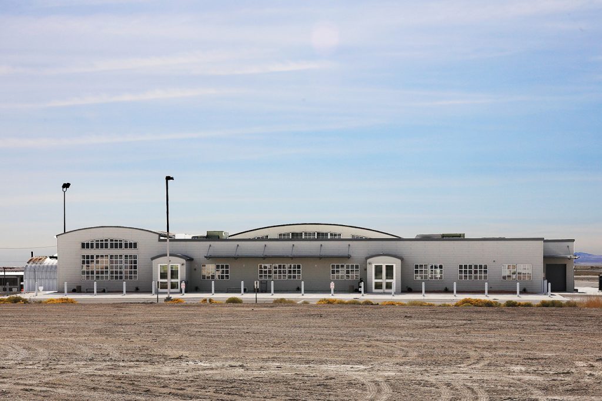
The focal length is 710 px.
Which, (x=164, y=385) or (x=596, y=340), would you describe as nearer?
(x=164, y=385)

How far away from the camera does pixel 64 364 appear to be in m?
19.3

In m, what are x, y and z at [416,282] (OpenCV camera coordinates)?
(7.72, 5.48, 47.72)

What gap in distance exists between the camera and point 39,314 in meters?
32.6

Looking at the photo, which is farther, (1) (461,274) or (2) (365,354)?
(1) (461,274)

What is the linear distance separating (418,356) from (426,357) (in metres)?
0.28

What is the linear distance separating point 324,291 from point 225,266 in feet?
23.3

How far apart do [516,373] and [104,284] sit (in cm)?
3810

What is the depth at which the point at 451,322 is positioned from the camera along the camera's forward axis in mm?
28031

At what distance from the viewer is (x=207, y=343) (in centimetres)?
2288

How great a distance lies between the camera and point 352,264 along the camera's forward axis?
48.4m

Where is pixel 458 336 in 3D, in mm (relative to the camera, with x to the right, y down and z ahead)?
(5329, 4592, 24203)

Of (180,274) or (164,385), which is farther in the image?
(180,274)

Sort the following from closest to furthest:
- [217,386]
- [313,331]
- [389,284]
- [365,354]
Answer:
1. [217,386]
2. [365,354]
3. [313,331]
4. [389,284]

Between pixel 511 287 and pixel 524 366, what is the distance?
29.4m

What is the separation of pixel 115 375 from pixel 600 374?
473 inches

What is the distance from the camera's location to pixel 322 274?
160ft

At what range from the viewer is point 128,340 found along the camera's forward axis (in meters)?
23.6

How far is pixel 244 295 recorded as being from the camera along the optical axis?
1797 inches

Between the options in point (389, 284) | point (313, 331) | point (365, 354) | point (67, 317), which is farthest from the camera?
point (389, 284)

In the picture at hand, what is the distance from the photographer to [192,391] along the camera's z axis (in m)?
16.0

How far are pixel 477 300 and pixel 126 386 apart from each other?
24357 mm

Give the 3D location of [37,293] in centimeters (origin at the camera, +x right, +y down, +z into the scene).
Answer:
(-1880, 666, 5103)
